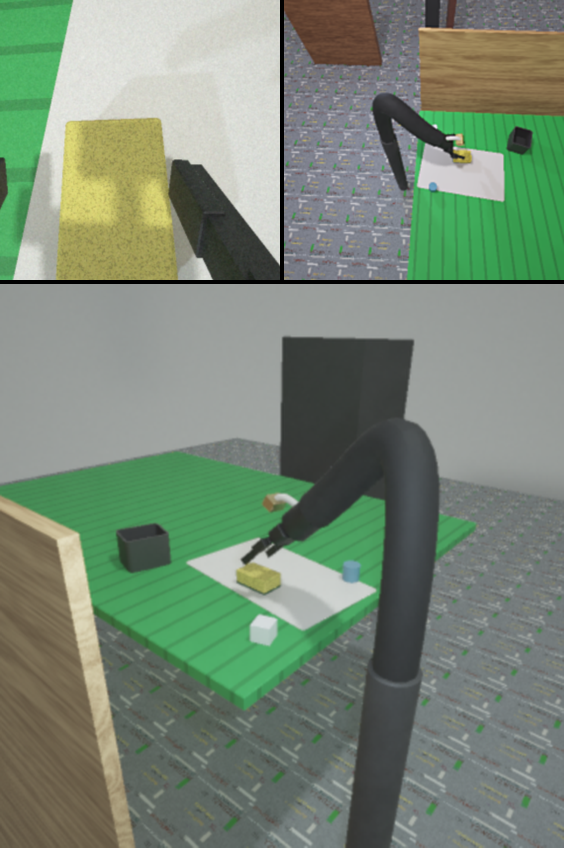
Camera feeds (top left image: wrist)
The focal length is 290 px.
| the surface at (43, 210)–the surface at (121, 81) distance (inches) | 4 |
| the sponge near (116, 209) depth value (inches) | 6 |
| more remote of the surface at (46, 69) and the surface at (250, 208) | surface at (46, 69) |
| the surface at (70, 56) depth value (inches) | 9 |
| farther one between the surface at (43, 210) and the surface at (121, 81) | surface at (121, 81) |
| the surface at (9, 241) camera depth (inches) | 7 |
